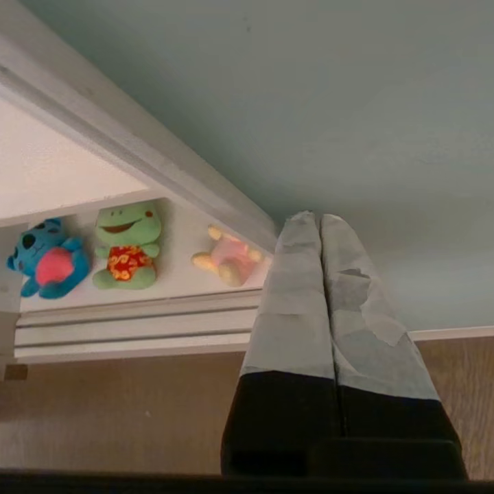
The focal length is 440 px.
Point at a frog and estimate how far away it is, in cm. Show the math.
Position in the image: (128, 224)
Opposite edges: (100, 244), (159, 246)
Size in pixels = sqrt((159 - 100)^2 + (246 - 244)^2) = 59 px
Real size: about 11.9 cm
Distance from the camera = focal length * real size / size in pixels = 440 * 11.9 / 59 = 88.7 cm
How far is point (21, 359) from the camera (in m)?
0.967
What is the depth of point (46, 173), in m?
0.377
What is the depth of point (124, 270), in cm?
82.9
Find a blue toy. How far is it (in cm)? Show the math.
Position in the image: (49, 258)
Opposite edges: (22, 273), (81, 245)
Size in pixels = sqrt((81 - 22)^2 + (273 - 245)^2) = 65 px
Real size: about 13.5 cm
Distance from the camera = focal length * real size / size in pixels = 440 * 13.5 / 65 = 91.4 cm
